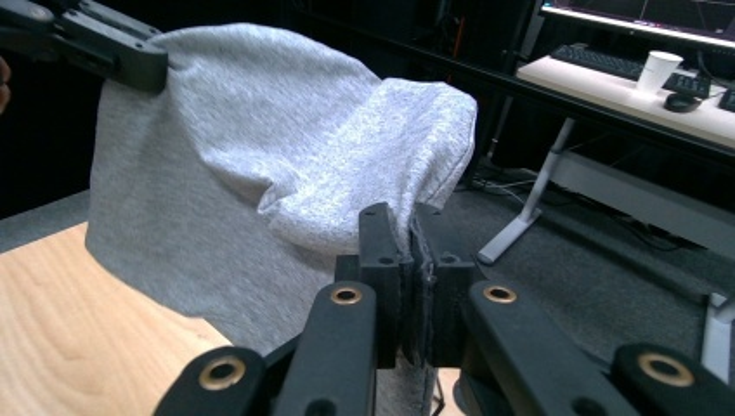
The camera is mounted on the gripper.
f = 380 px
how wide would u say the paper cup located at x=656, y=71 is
about 0.068 meters
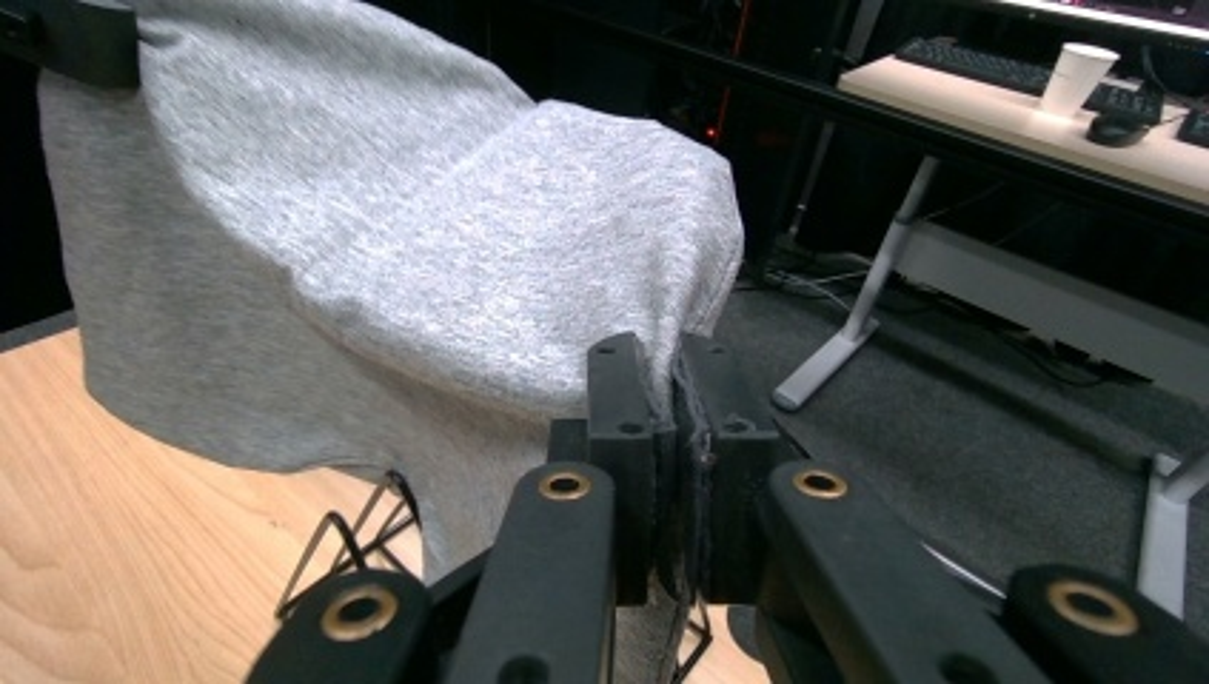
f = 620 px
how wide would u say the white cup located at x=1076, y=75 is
about 0.067 meters
